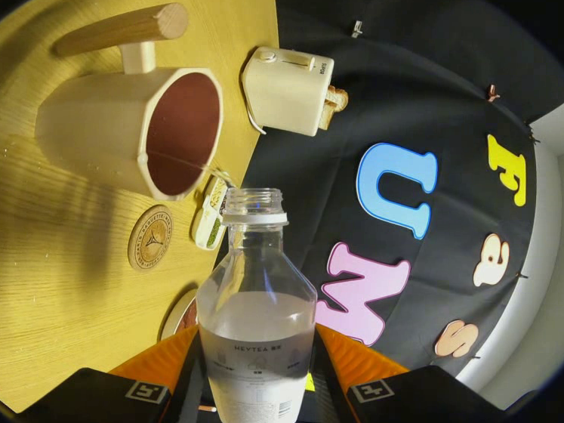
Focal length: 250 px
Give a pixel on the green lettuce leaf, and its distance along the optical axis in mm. No green lettuce leaf in view, so I can't say.
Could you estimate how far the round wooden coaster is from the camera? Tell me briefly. Roughly 245mm.
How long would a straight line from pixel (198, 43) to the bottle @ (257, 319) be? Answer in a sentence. That's roughly 338mm.
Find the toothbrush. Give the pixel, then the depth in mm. I don't see a toothbrush.
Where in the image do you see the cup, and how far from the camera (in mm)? (131, 131), 74mm
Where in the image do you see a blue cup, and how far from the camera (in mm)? The camera can't see the blue cup from here.
